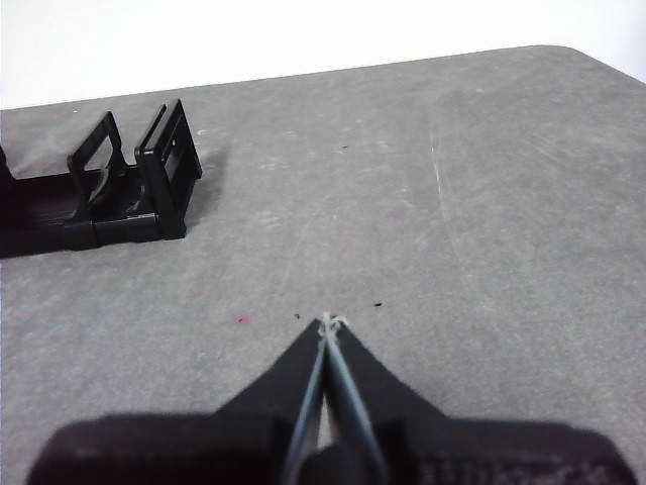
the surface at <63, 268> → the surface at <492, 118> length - 445 millimetres
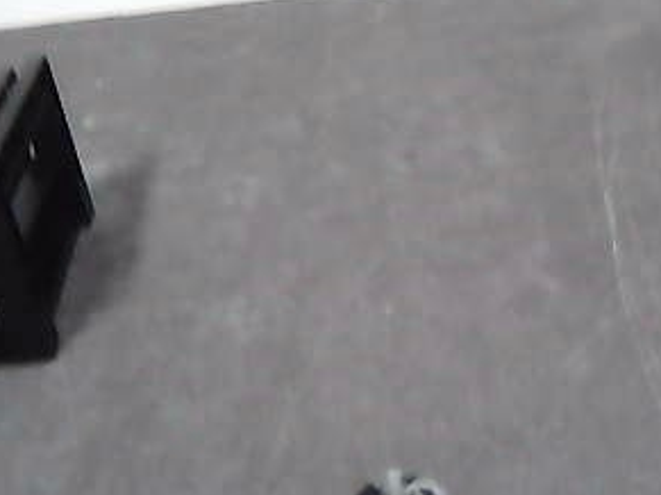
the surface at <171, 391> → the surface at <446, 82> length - 284 millimetres
